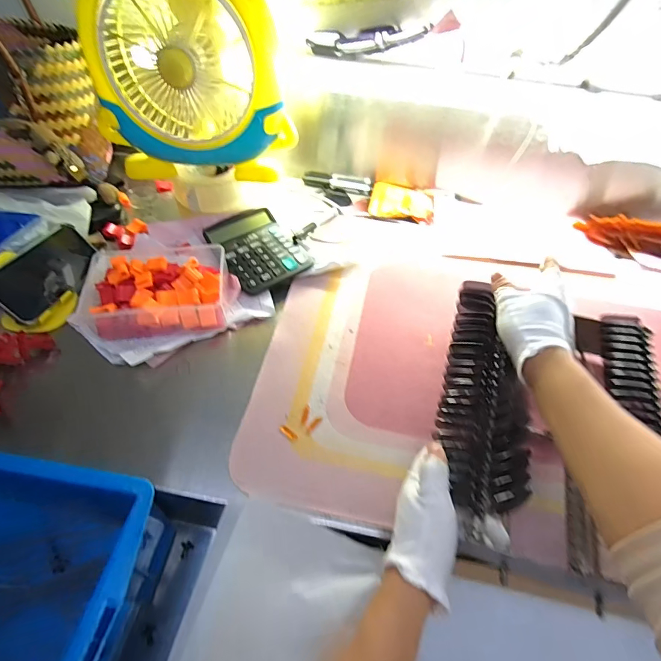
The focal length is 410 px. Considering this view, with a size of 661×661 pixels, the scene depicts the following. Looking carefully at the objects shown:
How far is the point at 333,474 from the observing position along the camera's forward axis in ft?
1.46

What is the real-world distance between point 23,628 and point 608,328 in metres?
0.80

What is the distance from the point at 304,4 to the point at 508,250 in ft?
1.62

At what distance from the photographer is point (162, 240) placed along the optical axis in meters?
0.64

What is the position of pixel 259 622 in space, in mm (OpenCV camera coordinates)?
(-63, 259, 361)

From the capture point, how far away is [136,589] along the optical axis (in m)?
0.48

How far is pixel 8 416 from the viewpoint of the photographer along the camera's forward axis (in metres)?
0.49

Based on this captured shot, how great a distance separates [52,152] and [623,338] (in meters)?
0.84

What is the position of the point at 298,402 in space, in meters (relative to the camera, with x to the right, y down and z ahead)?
(-0.039, 0.087, 0.494)

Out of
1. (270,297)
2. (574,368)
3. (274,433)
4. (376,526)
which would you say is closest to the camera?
(574,368)

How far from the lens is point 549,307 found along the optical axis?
0.42m

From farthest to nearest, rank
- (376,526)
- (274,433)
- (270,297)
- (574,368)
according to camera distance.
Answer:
1. (270,297)
2. (274,433)
3. (376,526)
4. (574,368)

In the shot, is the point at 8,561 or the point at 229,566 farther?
the point at 8,561

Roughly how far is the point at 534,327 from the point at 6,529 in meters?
0.69

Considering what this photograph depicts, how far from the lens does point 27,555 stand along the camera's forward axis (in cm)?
51.4

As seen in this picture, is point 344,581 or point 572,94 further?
point 572,94

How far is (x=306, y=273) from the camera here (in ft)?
2.02

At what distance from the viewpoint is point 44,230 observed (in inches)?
22.66

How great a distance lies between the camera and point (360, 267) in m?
0.63

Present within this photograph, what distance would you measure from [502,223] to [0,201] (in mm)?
809

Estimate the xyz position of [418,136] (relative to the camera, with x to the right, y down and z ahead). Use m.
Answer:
(0.154, -0.341, 0.718)

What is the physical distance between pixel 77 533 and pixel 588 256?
2.846ft
